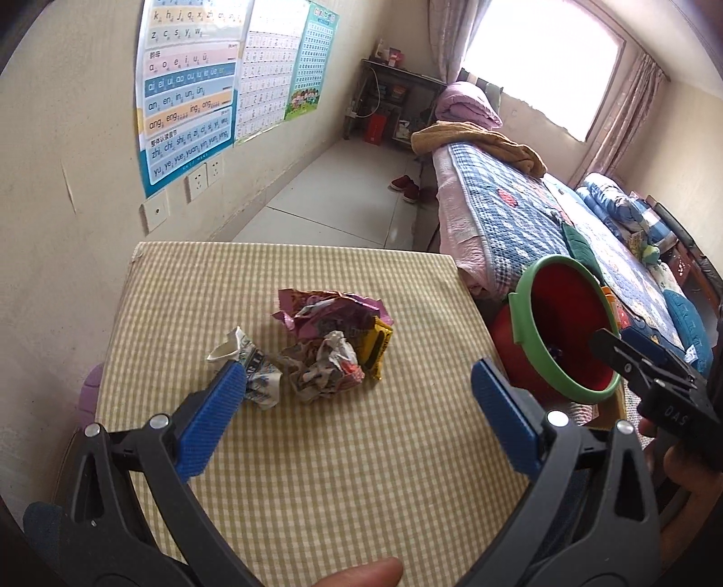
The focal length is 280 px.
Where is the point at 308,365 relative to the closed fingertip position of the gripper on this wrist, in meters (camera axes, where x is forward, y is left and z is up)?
(0.164, 0.056, -0.056)

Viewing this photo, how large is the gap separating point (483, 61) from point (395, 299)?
2.641 metres

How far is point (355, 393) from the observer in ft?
0.981

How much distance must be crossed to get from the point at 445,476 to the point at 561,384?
182mm

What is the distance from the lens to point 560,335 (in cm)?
45.9

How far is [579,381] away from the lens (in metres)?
0.371

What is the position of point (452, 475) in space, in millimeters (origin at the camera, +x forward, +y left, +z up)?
(249, -106, -218)

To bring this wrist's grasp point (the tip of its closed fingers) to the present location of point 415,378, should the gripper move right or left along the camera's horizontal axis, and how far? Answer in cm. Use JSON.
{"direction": "right", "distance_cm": 7.1}

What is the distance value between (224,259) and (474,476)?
447mm

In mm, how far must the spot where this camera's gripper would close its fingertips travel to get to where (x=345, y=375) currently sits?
142

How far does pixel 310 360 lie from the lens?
29.6cm

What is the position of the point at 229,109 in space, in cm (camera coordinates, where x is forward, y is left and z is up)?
(67.0, 40.4, 54.2)

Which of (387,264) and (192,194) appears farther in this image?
(192,194)

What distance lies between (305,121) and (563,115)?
247.4cm

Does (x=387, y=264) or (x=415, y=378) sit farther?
(x=387, y=264)

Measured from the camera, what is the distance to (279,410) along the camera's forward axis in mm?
263

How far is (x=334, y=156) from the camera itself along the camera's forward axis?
1.831 metres

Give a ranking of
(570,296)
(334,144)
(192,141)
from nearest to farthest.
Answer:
(570,296) → (192,141) → (334,144)

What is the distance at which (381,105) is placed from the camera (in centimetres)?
205.8

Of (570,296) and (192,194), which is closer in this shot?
(570,296)

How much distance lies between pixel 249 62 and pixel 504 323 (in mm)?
982

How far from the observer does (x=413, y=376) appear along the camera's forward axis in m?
0.329

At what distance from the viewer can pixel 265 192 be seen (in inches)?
47.15

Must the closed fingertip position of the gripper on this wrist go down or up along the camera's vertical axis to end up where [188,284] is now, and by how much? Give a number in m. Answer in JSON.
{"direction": "up", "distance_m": 0.034}

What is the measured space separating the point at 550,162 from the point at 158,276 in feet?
10.429

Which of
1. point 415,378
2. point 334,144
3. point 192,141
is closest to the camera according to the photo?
point 415,378

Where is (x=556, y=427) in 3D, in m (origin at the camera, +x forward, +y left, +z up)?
(0.057, -0.057, -0.041)
